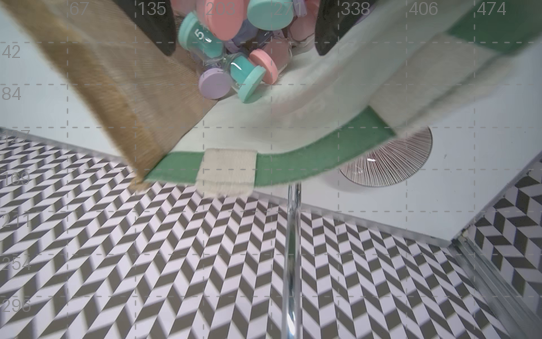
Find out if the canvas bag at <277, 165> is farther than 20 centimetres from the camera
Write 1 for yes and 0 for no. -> 0
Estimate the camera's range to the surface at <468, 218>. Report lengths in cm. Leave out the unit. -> 36.2
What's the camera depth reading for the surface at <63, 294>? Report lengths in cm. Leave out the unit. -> 26.5
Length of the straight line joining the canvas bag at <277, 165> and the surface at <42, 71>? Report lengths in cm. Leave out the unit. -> 57.0
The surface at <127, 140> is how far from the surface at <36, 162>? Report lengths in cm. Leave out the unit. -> 54.8
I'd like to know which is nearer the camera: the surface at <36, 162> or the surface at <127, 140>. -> surface at <127, 140>
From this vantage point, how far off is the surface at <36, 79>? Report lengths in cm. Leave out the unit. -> 41.3
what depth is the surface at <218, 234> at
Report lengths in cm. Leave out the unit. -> 37.8
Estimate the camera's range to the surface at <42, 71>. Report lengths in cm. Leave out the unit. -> 39.9
